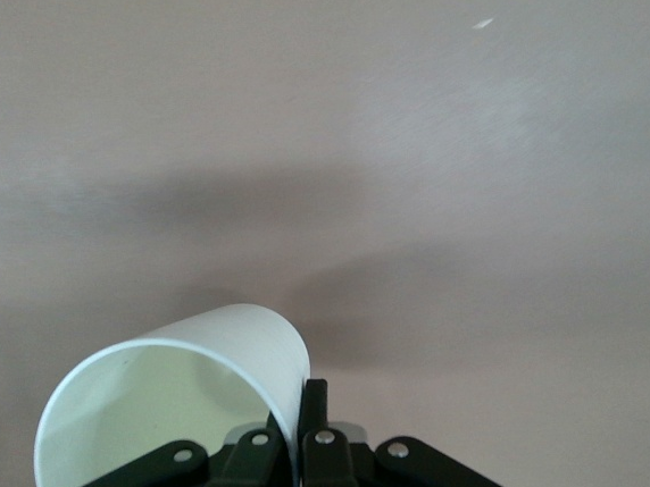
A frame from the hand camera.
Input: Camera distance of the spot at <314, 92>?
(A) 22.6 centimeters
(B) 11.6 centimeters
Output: (A)
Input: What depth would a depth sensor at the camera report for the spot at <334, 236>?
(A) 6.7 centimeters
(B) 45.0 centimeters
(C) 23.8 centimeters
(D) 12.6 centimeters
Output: (C)
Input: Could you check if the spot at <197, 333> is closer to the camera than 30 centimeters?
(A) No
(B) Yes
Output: (B)
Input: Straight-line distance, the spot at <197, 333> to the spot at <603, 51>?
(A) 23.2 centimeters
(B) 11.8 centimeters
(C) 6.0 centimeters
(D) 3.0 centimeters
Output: (A)
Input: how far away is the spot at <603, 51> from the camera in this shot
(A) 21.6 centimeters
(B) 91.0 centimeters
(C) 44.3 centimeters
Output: (A)
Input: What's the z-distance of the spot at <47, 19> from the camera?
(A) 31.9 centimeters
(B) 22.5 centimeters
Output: (B)
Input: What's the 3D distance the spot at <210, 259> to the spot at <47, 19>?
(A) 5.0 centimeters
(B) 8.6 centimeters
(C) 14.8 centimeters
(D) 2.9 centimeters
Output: (C)
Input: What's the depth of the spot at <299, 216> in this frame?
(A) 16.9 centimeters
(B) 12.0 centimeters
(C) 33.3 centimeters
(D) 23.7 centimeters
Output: (D)
